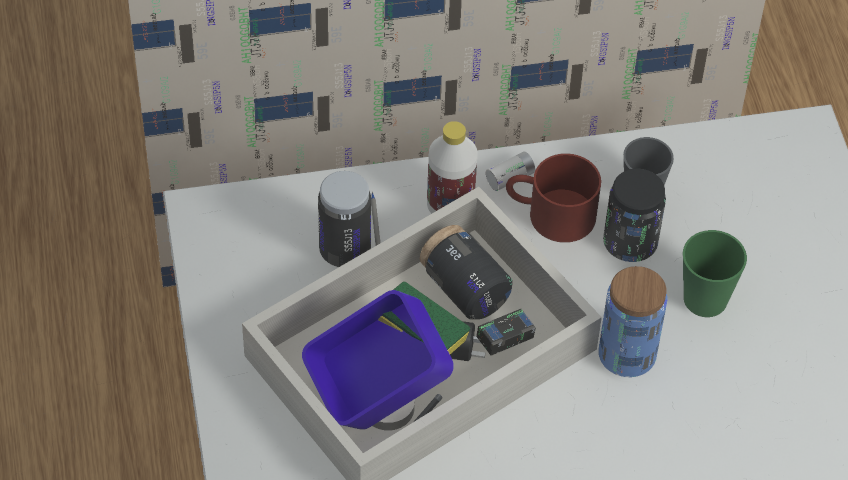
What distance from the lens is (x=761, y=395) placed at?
9.628 feet

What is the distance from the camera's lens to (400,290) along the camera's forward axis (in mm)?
2916

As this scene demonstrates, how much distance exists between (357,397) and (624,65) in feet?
3.076

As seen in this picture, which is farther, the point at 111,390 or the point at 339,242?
the point at 111,390

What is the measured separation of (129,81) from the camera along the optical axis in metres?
4.103

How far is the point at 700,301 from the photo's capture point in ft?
9.751

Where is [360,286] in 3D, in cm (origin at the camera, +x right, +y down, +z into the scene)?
(-8.4, 6.1, 298.9)

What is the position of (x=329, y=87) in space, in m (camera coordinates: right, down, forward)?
(-0.146, -0.235, 3.495)

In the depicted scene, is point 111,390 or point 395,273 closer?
point 395,273

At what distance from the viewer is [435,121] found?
361.0 cm

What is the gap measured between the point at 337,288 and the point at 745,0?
3.057 ft

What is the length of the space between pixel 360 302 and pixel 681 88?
885mm

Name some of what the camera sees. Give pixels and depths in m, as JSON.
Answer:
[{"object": "pen", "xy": [375, 220], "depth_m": 3.079}, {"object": "jar", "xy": [634, 215], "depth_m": 2.973}]

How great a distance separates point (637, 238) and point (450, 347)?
1.029 ft

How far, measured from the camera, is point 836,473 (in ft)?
9.409

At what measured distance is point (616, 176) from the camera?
3143 mm

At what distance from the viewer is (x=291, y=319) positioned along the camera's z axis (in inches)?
115.59
